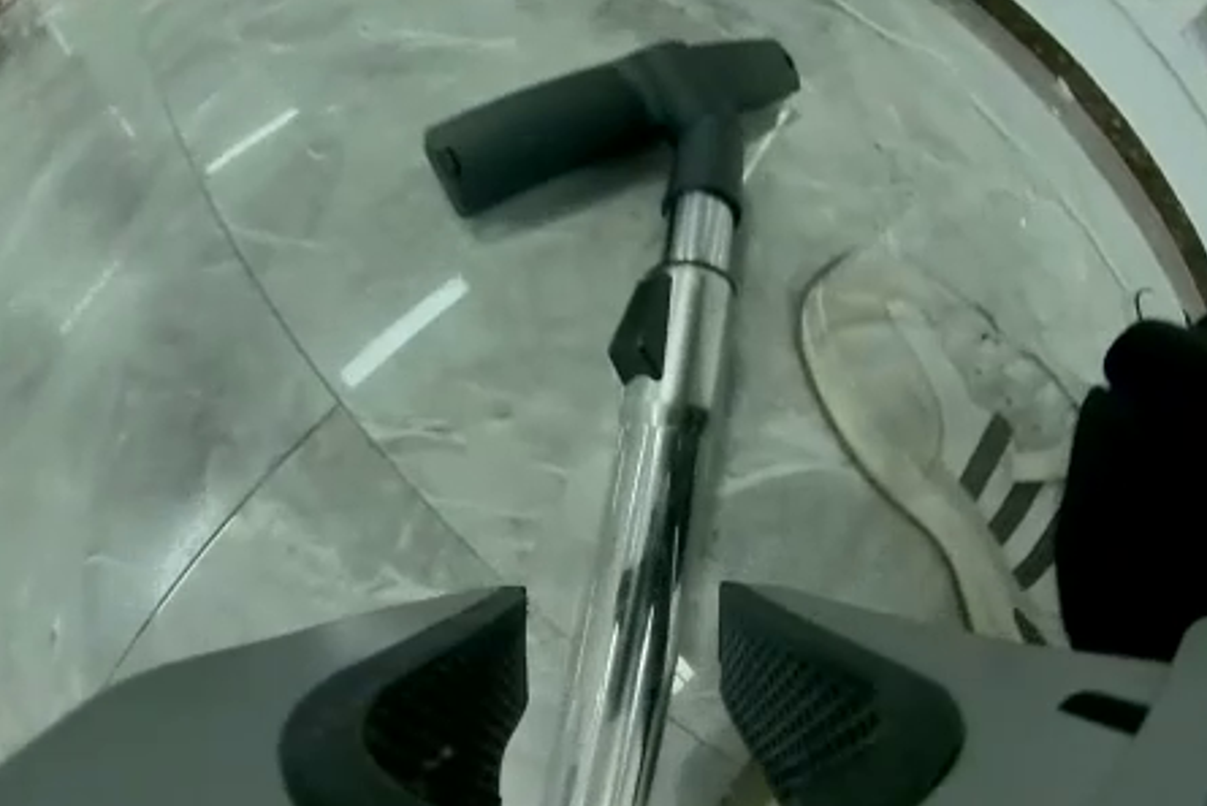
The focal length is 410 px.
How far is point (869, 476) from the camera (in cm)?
19.7
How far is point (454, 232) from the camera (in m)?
0.19
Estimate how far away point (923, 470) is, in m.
0.17
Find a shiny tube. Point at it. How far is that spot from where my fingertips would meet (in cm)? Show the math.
Where the fingertips would meet: at (661, 577), depth ≈ 11.0 cm
Shiny tube: at (625, 644), depth ≈ 14.2 cm
Forward = object depth - fingertip depth = 14.2 - 11.0 = 3.2 cm
Right of the fingertips ≈ -1.1 cm
Down from the fingertips ≈ 4.5 cm
Straight-line distance = √(forward² + right² + down²) = √(3.2² + (-1.1)² + 4.5²) = 5.6 cm
